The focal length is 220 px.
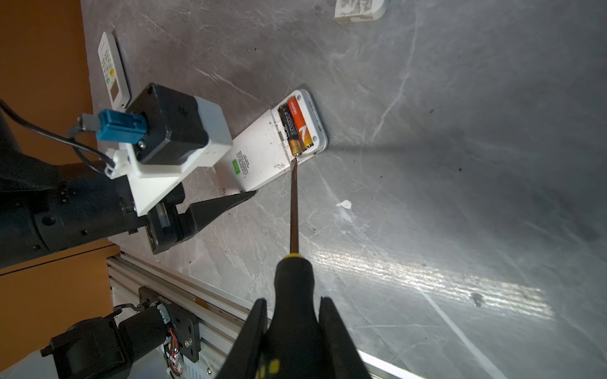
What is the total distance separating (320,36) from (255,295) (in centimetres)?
26.4

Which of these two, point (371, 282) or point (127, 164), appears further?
point (371, 282)

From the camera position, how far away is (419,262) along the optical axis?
0.541 ft

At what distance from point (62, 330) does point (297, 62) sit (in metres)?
0.768

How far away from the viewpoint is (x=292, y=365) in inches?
2.46

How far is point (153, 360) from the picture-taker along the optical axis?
0.448 m

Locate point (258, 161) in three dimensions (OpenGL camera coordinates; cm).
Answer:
(-4.5, 2.6, -21.4)

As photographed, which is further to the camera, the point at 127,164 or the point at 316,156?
the point at 316,156

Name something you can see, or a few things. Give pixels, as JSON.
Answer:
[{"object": "black-and-yellow handle", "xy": [294, 288]}]

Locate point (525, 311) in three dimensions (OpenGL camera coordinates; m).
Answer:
(0.131, -0.068, -0.139)

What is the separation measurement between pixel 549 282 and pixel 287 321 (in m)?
0.155

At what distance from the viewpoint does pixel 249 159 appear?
0.221m

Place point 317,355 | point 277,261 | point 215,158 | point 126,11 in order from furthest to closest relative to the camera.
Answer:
1. point 126,11
2. point 277,261
3. point 215,158
4. point 317,355

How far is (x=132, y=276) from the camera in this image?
0.473 metres

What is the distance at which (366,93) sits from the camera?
17.0cm

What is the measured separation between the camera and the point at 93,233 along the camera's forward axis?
15.1 cm

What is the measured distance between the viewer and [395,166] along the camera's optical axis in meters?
0.166

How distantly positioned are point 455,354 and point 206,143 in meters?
0.211
